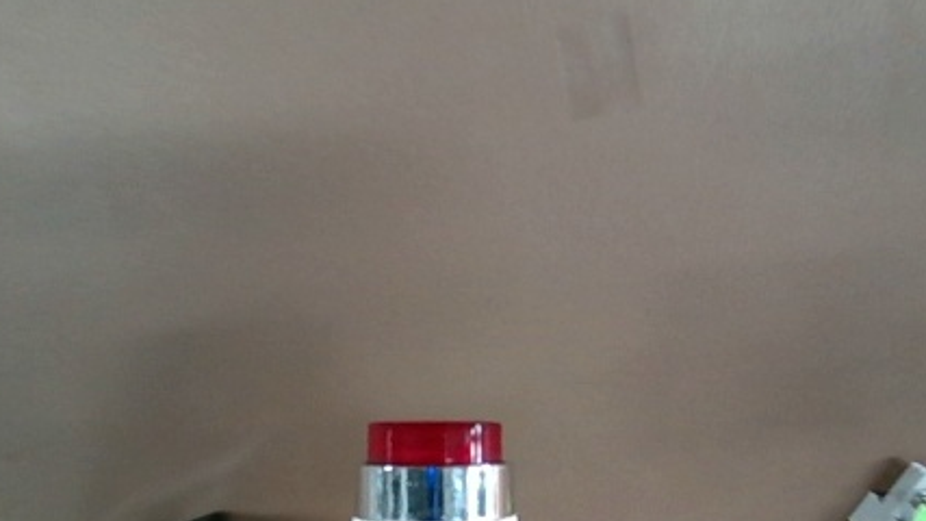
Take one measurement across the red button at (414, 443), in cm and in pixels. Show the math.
Real size ~ 2.2 cm
Endpoints: (369, 443), (499, 443)
Size in the image = 499 - 369 = 130 px
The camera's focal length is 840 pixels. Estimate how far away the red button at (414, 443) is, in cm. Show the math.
Distance from the camera = focal length * real size / size in the image = 840 * 2.2 / 130 = 14.2 cm
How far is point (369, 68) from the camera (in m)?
0.266
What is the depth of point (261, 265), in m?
0.286
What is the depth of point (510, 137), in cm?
27.3
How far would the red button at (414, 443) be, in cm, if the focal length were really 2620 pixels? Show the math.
Distance from the camera = focal length * real size / size in the image = 2620 * 2.2 / 130 = 44.3 cm
